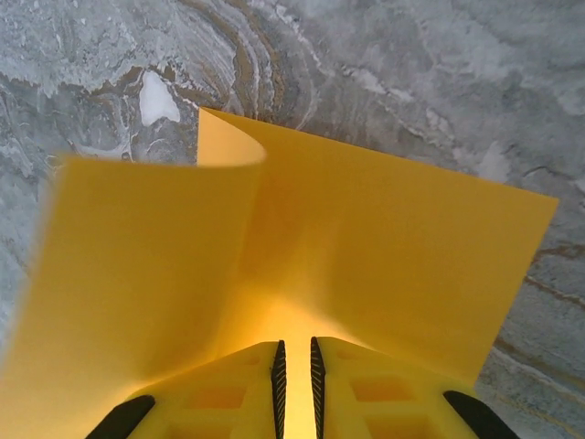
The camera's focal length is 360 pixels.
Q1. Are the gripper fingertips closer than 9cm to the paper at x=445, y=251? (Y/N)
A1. Y

